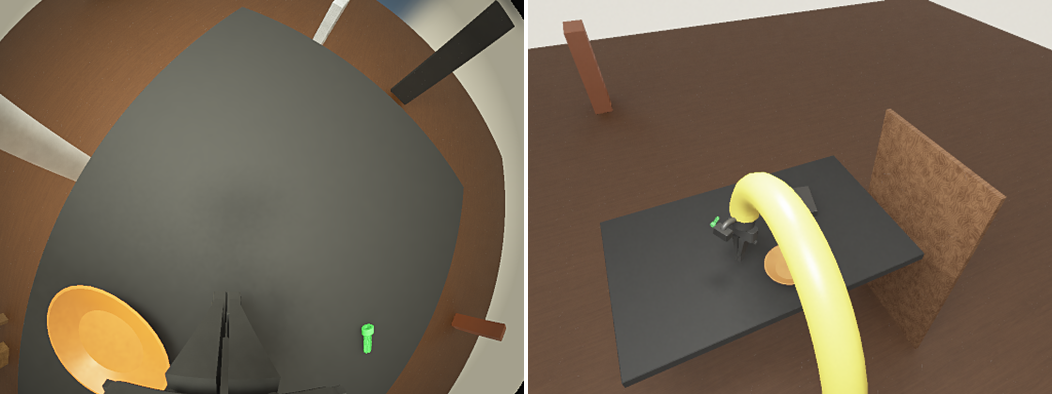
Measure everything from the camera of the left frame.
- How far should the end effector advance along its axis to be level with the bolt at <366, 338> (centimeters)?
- I'd say 2.5 cm.
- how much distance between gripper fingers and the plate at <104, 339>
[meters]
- 0.144 m from the fingertips.
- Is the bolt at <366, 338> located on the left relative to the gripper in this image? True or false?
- False
